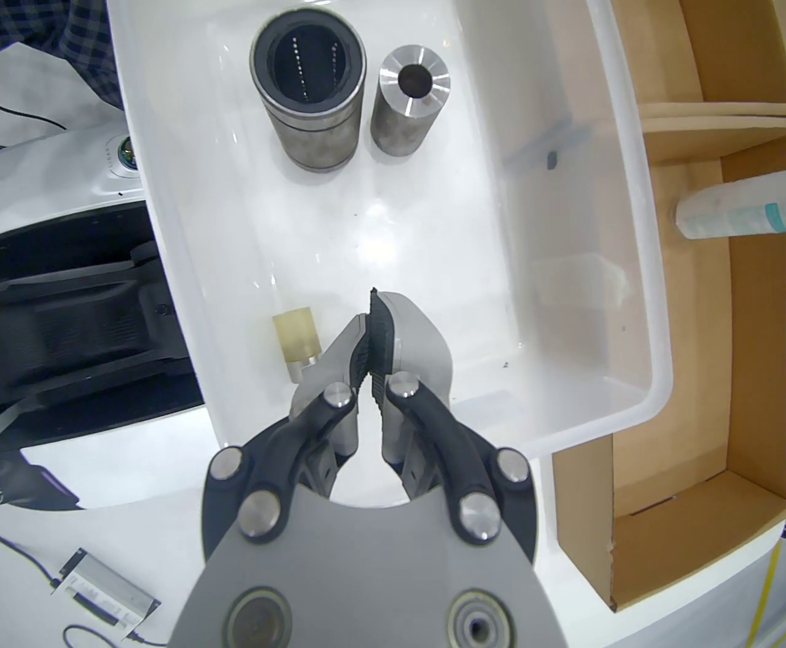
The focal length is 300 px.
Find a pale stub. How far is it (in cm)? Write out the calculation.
Position in the image: (296, 339)
Edge pixels: (281, 350), (319, 340)
Size in pixels = sqrt((319 - 281)^2 + (350 - 340)^2) = 39 px
True size: about 2.6 cm
Depth = focal length * true size / size in pixels = 300 * 2.6 / 39 = 20.0 cm
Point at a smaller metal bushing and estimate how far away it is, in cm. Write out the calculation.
Position in the image: (411, 101)
Edge pixels: (376, 95), (443, 107)
Size in pixels = sqrt((443 - 376)^2 + (107 - 95)^2) = 68 px
True size: about 3.6 cm
Depth = focal length * true size / size in pixels = 300 * 3.6 / 68 = 15.9 cm
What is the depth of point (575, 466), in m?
0.21
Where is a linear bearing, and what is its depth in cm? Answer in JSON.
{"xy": [308, 91], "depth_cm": 16.0}
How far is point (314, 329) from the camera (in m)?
0.20
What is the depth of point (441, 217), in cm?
20.9
